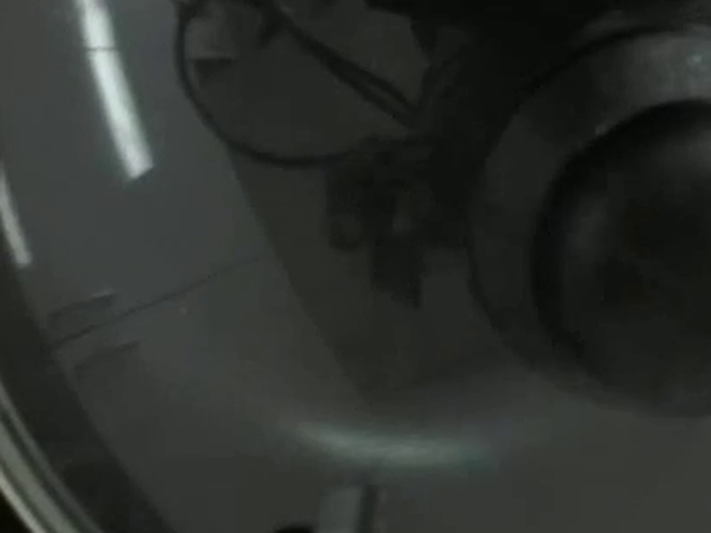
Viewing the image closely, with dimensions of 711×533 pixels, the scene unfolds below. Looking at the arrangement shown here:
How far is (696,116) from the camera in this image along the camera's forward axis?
17.1 centimetres

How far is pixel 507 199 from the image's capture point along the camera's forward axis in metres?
0.19

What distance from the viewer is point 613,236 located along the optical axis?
17.2cm

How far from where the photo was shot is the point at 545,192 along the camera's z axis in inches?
7.02
